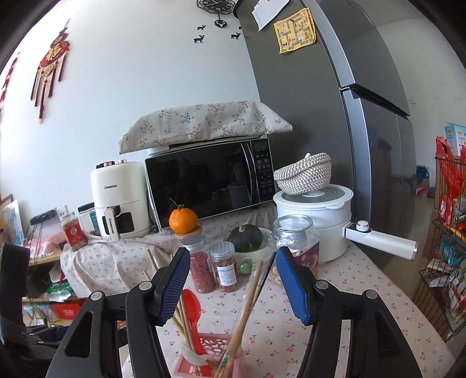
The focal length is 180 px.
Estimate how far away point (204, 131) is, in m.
0.534
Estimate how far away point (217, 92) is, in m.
0.826
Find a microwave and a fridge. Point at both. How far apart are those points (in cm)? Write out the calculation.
Microwave: at (214, 177), depth ~ 59.4 cm
Fridge: at (338, 89), depth ~ 43.2 cm
Gap in the image plane ~ 50.8 cm
Depth gap = 59.4 - 43.2 = 16.2 cm
Total distance = sqrt(gap in the image plane**2 + depth gap**2) = sqrt(50.8**2 + 16.2**2) = 53.3 cm
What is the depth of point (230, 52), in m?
0.783
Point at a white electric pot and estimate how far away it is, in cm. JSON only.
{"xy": [327, 205], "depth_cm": 36.7}
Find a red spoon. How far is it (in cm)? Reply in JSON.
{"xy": [191, 302], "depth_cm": 18.5}
